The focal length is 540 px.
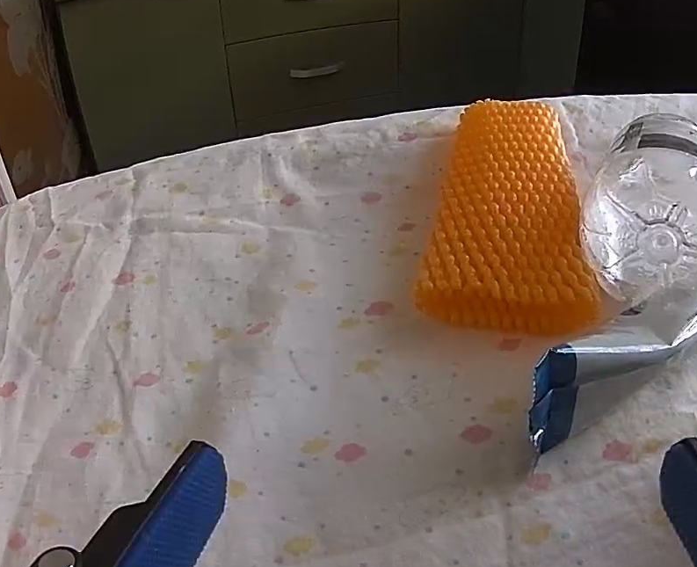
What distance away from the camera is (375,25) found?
1280 mm

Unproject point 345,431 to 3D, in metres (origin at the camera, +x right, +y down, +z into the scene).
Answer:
(-0.002, 0.046, 0.167)

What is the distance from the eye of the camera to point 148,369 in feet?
0.63

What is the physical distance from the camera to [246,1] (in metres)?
1.15

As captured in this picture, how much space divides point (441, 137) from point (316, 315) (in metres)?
0.14

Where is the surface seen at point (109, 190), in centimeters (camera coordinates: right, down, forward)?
(-13.7, -5.2, 28.5)

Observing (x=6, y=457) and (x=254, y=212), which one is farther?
(x=254, y=212)

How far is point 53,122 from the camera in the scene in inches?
39.06

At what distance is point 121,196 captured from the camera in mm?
280

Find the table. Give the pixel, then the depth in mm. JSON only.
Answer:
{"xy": [265, 337], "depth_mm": 200}

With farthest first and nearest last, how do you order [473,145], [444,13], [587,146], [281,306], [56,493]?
[444,13], [587,146], [473,145], [281,306], [56,493]

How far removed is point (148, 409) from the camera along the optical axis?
0.18m

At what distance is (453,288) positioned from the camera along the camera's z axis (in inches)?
7.70

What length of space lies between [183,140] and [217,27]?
0.970 feet

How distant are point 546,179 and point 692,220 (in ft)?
0.25

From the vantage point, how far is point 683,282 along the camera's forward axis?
6.66 inches

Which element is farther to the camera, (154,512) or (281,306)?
(281,306)

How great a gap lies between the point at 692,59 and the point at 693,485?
3.608ft
